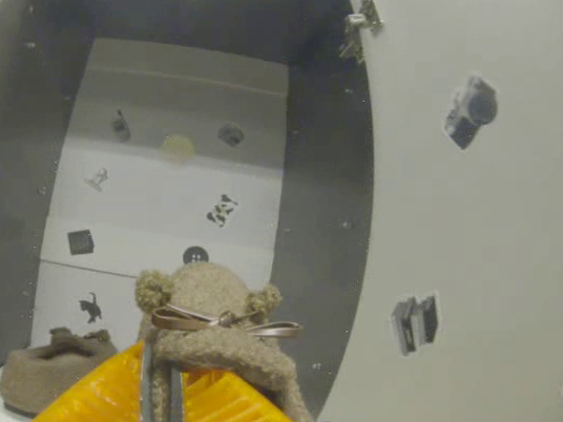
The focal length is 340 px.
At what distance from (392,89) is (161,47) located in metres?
0.42

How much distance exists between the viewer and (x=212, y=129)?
19.77 inches

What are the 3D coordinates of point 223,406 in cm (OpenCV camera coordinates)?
(-1.2, 7.1, 9.0)

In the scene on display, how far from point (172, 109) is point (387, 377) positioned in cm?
48.7

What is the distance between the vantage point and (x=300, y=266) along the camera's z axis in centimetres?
41.0

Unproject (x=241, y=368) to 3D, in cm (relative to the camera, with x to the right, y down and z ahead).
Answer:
(-1.0, 6.8, 11.5)

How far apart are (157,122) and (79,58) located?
176 mm

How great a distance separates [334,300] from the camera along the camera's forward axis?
313 millimetres

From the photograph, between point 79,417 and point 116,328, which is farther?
point 116,328

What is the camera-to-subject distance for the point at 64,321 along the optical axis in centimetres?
39.3

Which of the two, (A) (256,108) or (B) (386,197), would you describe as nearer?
(B) (386,197)

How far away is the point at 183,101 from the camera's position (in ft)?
1.61

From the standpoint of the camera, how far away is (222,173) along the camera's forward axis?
499 mm

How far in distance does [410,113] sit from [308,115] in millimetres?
238

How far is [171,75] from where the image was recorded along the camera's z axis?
49.0cm

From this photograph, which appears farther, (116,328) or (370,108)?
(116,328)

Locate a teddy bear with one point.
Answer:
(222, 330)

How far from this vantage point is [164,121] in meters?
0.48
